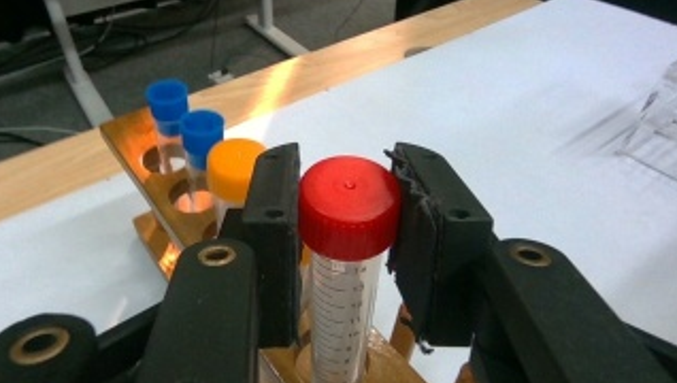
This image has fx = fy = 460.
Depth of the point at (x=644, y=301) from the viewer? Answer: Estimated at 27 cm.
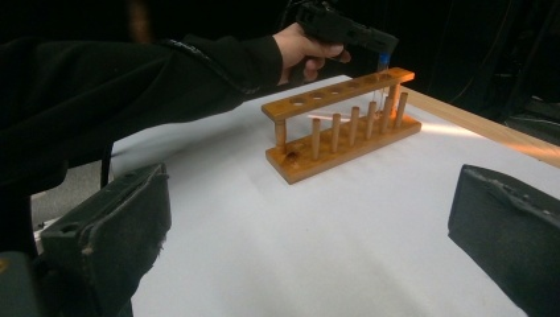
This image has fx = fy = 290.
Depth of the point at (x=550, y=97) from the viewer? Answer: Estimated at 172 cm.
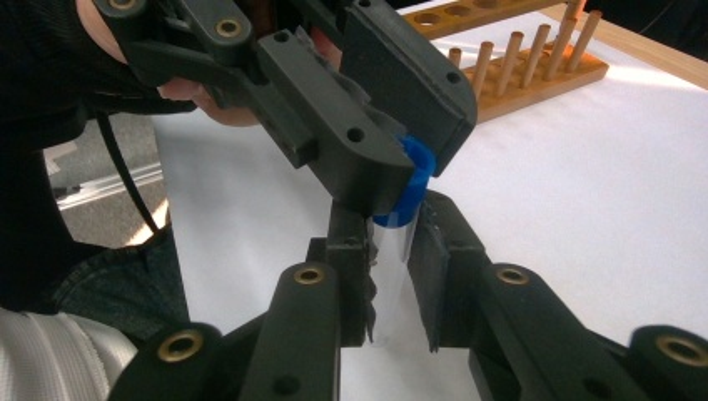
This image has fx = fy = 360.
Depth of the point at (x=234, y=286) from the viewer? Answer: Estimated at 24 cm.
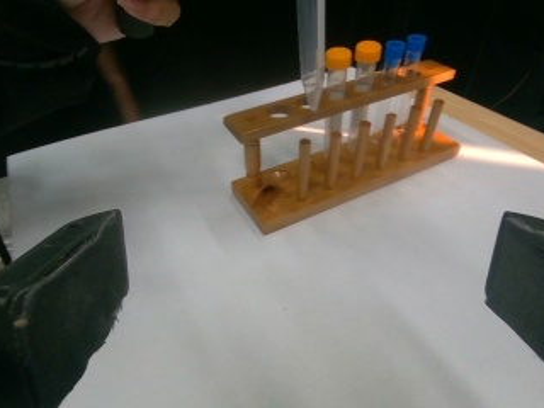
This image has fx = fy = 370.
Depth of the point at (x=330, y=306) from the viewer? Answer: Estimated at 26 cm.
